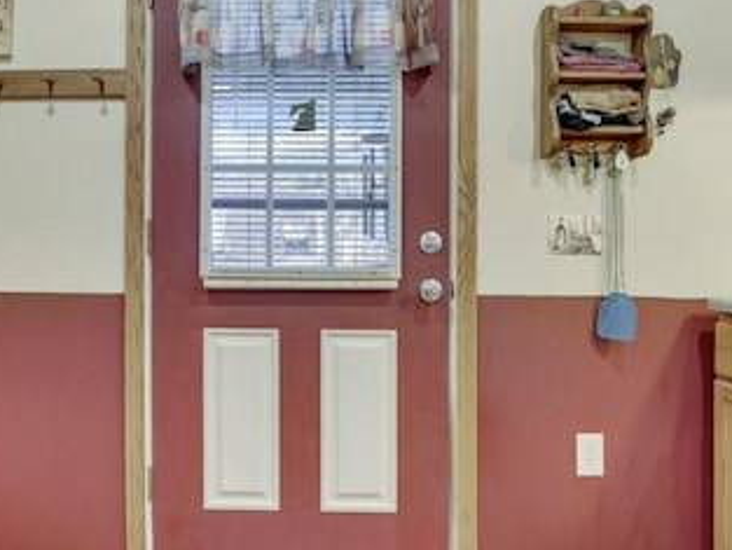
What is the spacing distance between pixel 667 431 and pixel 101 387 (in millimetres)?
1788

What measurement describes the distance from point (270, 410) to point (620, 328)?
1.11 m

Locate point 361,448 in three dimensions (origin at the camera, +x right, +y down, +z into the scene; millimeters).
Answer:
(-24, 549, 2378)

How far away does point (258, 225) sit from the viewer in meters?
2.32

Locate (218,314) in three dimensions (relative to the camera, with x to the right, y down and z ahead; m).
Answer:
(-0.48, 0.13, 2.33)

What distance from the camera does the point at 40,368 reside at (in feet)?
7.44

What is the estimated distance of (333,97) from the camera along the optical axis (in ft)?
7.62

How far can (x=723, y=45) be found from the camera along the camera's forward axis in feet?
8.02

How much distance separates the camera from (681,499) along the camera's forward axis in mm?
2459

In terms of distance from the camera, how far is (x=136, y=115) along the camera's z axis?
2.26 m

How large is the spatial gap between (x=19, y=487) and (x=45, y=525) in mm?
145

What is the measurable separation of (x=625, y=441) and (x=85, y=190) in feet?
6.15

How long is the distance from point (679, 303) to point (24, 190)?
6.88 feet

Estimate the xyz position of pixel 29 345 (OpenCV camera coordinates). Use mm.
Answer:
(-1077, 224, 2264)

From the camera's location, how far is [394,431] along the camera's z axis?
2.38m

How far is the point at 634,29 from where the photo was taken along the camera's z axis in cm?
237

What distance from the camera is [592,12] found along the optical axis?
7.67 ft

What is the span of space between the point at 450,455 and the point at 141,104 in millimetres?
1476
